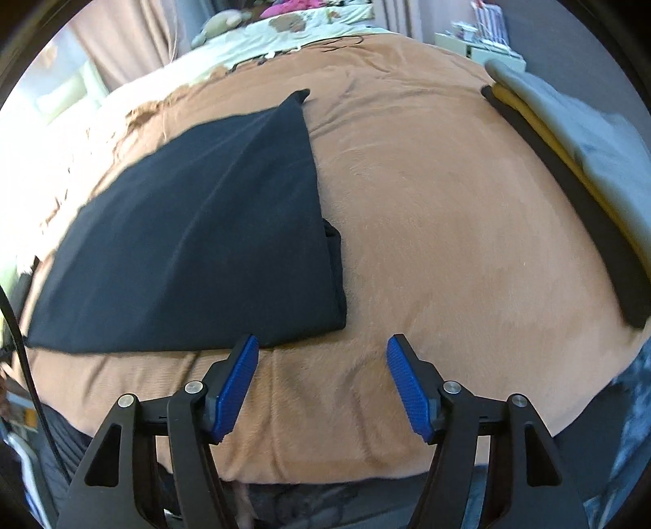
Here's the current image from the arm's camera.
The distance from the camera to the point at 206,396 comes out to 2.6 in.
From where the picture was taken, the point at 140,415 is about 2.1 in away.
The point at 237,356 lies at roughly 3.6 in from the camera.
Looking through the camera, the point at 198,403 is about 2.5 in away.
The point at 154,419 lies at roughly 2.2 in from the camera.
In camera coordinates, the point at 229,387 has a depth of 2.9 in.
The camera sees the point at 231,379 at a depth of 3.0 in.
